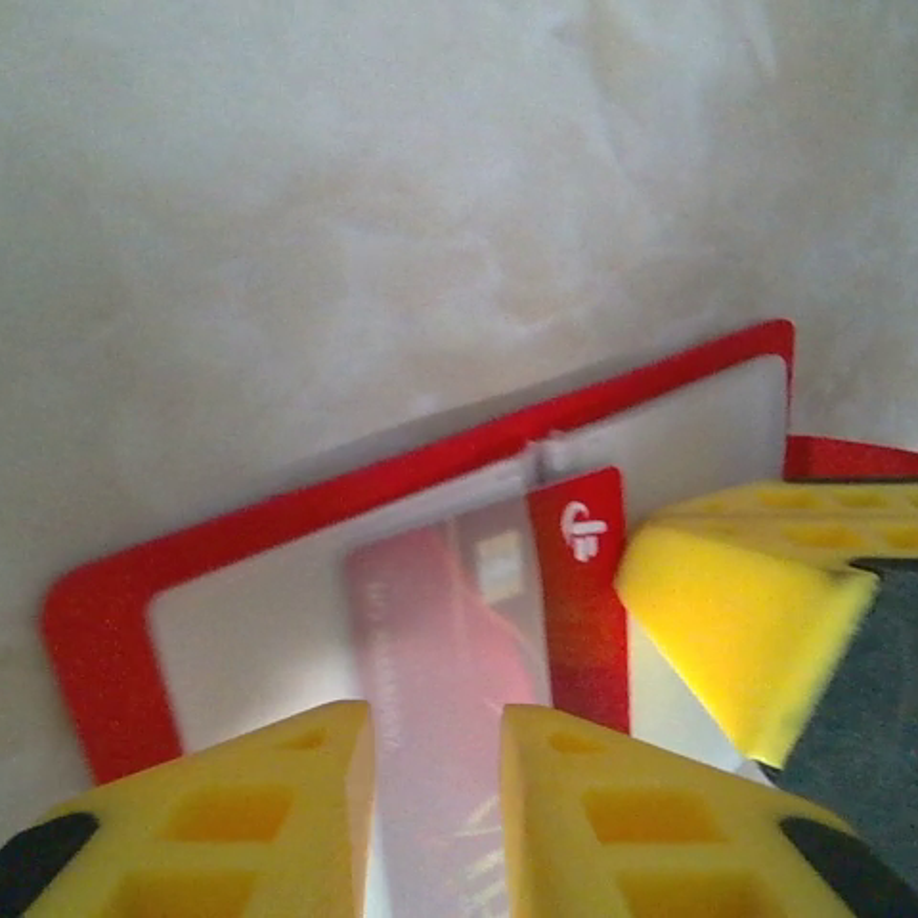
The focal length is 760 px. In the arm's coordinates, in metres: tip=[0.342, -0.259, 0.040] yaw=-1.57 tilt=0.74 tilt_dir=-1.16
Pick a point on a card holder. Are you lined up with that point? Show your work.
Card holder: pixel (100, 612)
Where the gripper would land if it went straight down: (353, 684)
Error right in the picture ≈ -0.033 m
Error up in the picture ≈ 0.018 m
Picture right, in the arm's axes = (cos(yaw), sin(yaw)) = (cos(-1.57), sin(-1.57)) = (0.001, -1.000)
Picture up, in the arm's axes = (-sin(yaw), cos(yaw)) = (1.000, 0.001)
Move = error right * picture right + error up * picture up = -0.033 * (0.001, -1.000) + 0.018 * (1.000, 0.001) = (0.018, 0.033) m
Target = tip + move = (0.342, -0.259) + (0.018, 0.033) = (0.360, -0.226) m
Length of the move = sqrt(0.018^2 + 0.033^2) = 0.038 m
Lined up (within 0.02 m)? 0.038 >= 0.02, so no
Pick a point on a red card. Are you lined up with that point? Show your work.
Red card: pixel (578, 574)
Where the gripper would land if it went straight down: (353, 684)
Error right in the picture ≈ 0.042 m
Error up in the picture ≈ 0.009 m
Picture right, in the arm's axes = (cos(yaw), sin(yaw)) = (cos(-1.57), sin(-1.57)) = (0.001, -1.000)
Picture up, in the arm's axes = (-sin(yaw), cos(yaw)) = (1.000, 0.001)
Move = error right * picture right + error up * picture up = 0.042 * (0.001, -1.000) + 0.009 * (1.000, 0.001) = (0.009, -0.042) m
Target = tip + move = (0.342, -0.259) + (0.009, -0.042) = (0.351, -0.301) m
Length of the move = sqrt(0.009^2 + (-0.042)^2) = 0.043 m
Lined up (within 0.02 m)? 0.043 >= 0.02, so no
